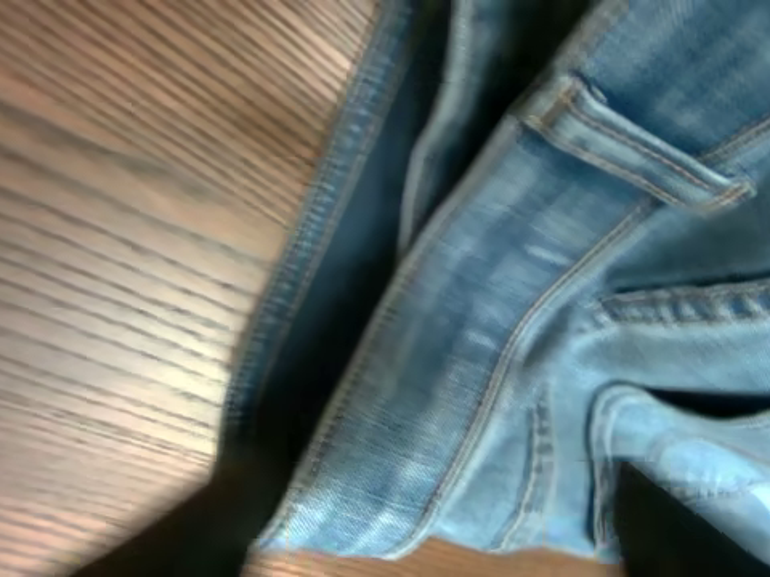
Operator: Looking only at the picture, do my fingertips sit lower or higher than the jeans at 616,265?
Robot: lower
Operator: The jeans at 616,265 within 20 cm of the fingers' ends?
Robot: yes
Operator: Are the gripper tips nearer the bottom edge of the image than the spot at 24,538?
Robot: no
